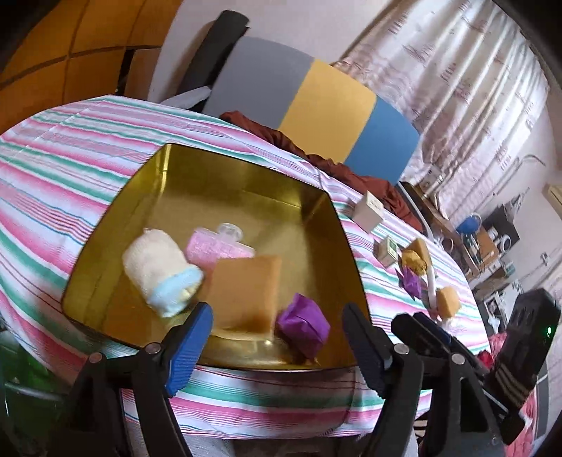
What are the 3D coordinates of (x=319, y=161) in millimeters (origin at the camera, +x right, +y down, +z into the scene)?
(108, -192, 590)

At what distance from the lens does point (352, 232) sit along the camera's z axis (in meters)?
0.415

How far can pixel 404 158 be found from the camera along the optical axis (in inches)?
42.75

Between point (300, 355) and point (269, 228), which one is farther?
point (269, 228)

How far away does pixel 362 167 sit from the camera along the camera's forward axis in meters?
1.085

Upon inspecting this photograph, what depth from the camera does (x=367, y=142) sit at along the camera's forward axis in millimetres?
1014

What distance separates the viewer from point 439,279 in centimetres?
52.0

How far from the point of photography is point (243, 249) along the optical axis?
0.214 meters

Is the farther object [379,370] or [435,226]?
[435,226]

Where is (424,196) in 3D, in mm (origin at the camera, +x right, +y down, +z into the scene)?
(1010, -244, 1276)

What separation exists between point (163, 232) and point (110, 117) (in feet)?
1.430

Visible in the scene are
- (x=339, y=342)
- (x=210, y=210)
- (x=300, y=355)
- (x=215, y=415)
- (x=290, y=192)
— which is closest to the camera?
(x=215, y=415)

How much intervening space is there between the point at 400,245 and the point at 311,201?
0.315m

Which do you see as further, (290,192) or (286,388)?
(290,192)

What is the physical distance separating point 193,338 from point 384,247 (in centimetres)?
40.1

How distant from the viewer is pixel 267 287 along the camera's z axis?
15.6 cm

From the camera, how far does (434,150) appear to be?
1.128 m

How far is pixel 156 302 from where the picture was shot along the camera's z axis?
13.2 centimetres

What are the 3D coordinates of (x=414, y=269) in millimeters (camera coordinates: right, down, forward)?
(293, 84, 400)

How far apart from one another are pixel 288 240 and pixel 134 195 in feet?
0.714

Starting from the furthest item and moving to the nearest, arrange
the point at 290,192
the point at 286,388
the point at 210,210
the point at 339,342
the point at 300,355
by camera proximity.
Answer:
the point at 290,192
the point at 210,210
the point at 339,342
the point at 300,355
the point at 286,388

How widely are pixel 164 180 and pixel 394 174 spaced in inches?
47.96

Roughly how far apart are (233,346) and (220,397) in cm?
5.1
